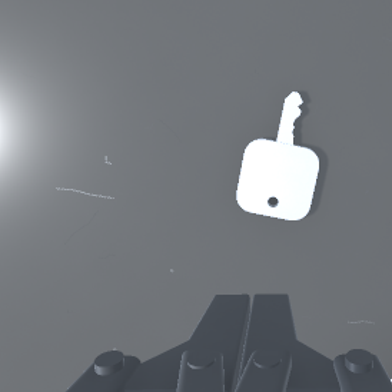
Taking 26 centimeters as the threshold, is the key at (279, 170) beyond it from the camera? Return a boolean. false
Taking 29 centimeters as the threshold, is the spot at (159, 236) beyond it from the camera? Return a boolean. false
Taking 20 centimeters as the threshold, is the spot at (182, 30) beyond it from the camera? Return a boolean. false
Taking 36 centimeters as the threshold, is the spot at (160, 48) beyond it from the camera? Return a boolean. false
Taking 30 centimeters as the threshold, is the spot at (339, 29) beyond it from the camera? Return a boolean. false
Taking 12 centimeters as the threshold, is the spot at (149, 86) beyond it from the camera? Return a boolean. true
